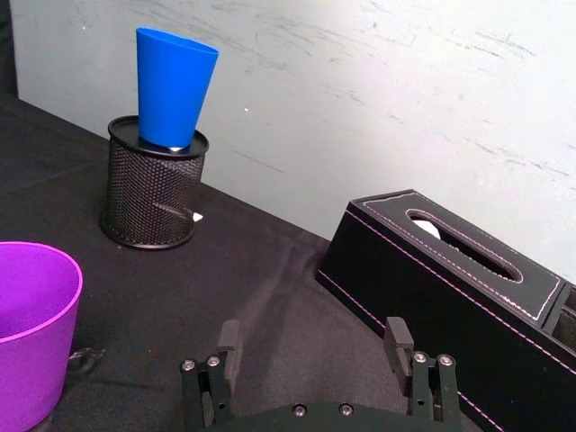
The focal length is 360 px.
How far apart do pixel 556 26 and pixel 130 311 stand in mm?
639

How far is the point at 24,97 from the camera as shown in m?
0.901

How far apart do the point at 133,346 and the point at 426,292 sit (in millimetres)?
221

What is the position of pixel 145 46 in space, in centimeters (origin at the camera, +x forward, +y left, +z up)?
(25.6, 10.4, 12.4)

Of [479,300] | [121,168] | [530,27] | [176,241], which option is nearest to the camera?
[479,300]

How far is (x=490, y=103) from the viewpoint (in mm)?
553

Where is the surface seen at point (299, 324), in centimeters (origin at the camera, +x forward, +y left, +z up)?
(30.3, -1.0, -9.2)

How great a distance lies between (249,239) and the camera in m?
0.389

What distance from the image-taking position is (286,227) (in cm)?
43.8

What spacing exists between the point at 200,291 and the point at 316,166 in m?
0.445

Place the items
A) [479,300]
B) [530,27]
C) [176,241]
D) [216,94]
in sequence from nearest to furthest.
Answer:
[479,300] < [176,241] < [530,27] < [216,94]

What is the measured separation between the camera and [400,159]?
634mm

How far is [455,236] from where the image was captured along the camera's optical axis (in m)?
0.340

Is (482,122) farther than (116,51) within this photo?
No

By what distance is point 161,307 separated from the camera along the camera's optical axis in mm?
272

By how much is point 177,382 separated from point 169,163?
6.38 inches

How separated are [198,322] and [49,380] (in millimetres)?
116

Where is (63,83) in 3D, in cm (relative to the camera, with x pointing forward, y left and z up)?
(83.9, 53.6, 31.9)

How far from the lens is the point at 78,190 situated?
1.211ft

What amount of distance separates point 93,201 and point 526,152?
62.1 cm

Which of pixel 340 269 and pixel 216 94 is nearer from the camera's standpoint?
pixel 340 269

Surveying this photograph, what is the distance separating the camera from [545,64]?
0.511m
